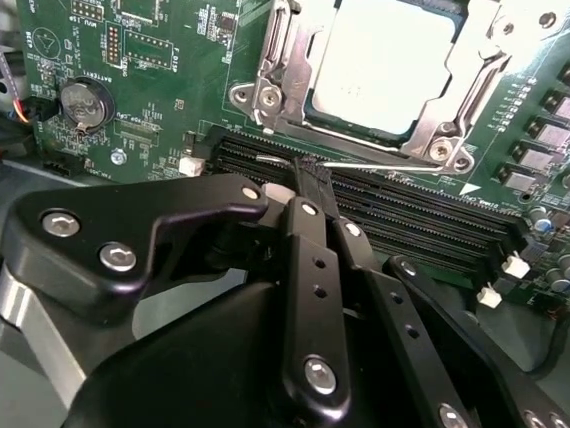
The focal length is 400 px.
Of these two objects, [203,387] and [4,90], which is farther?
[4,90]

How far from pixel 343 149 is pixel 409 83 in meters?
0.037

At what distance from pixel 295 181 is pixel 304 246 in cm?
4.9

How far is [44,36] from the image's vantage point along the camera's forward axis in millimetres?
158

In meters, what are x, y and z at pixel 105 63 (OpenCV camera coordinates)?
(-0.075, -0.063, 0.160)

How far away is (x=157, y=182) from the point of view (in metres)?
0.098

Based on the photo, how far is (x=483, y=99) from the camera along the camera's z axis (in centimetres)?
14.2

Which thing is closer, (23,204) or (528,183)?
(23,204)

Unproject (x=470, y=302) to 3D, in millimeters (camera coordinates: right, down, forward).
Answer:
(91, 43, 197)

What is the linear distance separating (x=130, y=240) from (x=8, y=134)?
175 mm

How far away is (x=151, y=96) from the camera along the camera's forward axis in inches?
6.53

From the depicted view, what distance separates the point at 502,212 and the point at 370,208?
56mm

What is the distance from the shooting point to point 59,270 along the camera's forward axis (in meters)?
0.067

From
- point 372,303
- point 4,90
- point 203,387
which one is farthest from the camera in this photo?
point 4,90

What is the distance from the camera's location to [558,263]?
18.2cm

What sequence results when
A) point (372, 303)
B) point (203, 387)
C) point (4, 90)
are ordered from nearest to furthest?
point (203, 387), point (372, 303), point (4, 90)

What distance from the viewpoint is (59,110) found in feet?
0.580

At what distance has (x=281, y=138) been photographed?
0.549 feet

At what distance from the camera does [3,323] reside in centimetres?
7.5

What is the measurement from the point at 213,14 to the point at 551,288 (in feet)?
0.641

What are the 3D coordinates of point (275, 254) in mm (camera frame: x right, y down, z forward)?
(-3, 11, 109)

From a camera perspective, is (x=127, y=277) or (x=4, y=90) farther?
(x=4, y=90)

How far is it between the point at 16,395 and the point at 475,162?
0.179 meters
